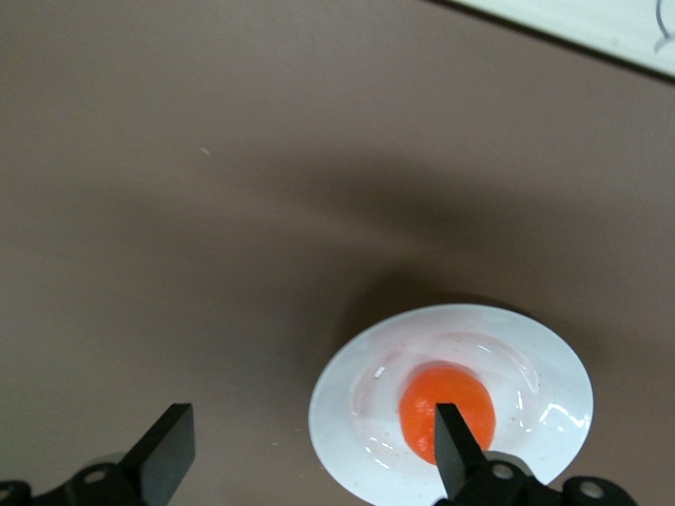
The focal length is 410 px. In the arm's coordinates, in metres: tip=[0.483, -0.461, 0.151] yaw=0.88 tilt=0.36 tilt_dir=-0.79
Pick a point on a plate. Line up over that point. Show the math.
Plate: at (535, 380)
Going straight down, the gripper lands at: (333, 250)
Offset right in the picture ≈ 0.165 m
Offset up in the picture ≈ -0.114 m
Picture right, in the arm's axes = (cos(yaw), sin(yaw)) = (cos(0.88), sin(0.88)) = (0.637, 0.771)
Picture up, in the arm's axes = (-sin(yaw), cos(yaw)) = (-0.771, 0.637)
Move = offset right × picture right + offset up × picture up = 0.165 × (0.637, 0.771) + (-0.114) × (-0.771, 0.637) = (0.193, 0.055) m
Target = tip + move = (0.483, -0.461) + (0.193, 0.055) = (0.676, -0.406) m
Distance to move = √(0.193² + 0.055²) = 0.201 m
Lined up before moving (within 0.02 m)? 0.201 ≥ 0.02, so no
